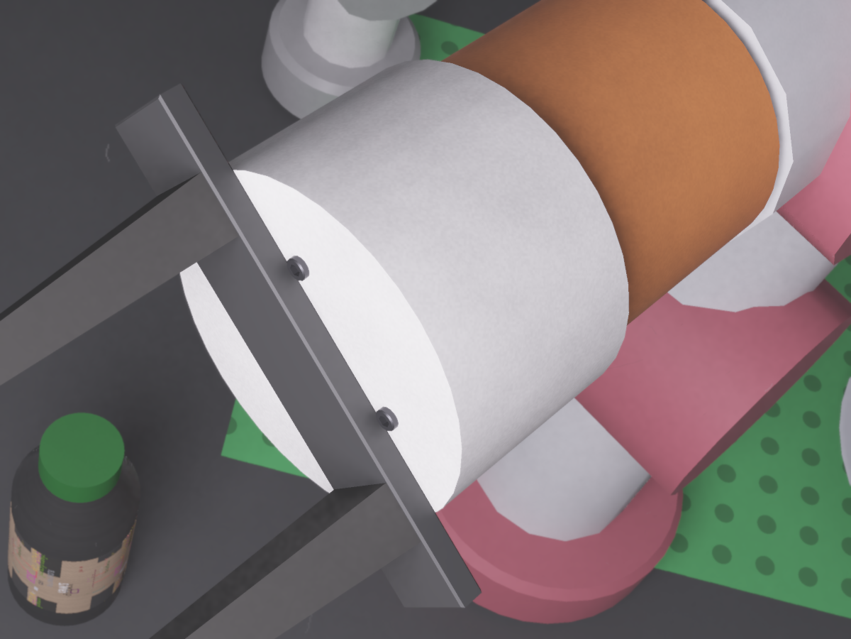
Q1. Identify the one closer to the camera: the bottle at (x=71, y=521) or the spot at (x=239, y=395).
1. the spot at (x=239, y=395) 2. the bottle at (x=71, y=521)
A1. 1. the spot at (x=239, y=395)

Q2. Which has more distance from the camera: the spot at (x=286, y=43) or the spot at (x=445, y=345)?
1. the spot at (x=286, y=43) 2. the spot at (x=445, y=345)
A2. 1. the spot at (x=286, y=43)

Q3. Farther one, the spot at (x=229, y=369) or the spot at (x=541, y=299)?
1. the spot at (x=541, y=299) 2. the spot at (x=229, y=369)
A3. 2. the spot at (x=229, y=369)

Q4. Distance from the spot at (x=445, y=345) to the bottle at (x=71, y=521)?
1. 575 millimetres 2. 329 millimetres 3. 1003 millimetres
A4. 2. 329 millimetres

